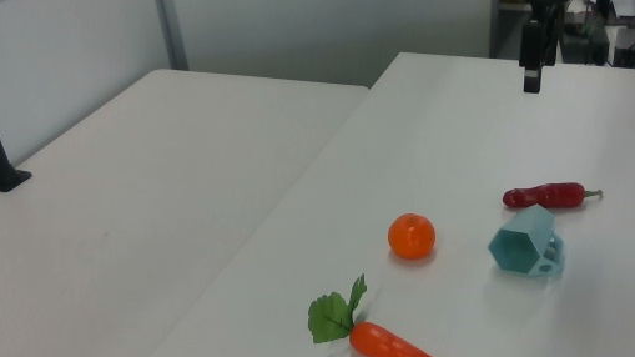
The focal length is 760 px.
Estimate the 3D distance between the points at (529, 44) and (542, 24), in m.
0.028
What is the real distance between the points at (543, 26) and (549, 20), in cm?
4.2
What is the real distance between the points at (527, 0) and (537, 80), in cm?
10.3
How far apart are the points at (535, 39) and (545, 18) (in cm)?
3.1
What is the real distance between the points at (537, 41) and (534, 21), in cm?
2.5
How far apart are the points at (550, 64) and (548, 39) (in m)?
0.104
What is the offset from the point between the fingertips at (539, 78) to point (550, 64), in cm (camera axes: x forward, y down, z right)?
2.8, -2.6, 2.3
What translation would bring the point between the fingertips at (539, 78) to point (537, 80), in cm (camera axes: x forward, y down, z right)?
-4.9, 1.5, -1.5
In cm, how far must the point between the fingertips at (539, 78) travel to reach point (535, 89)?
5.5
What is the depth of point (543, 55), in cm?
99.1
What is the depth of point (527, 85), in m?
1.017
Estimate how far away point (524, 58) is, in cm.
98.1
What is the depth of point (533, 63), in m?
0.978
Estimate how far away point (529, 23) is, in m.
0.958
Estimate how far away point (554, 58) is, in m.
1.083
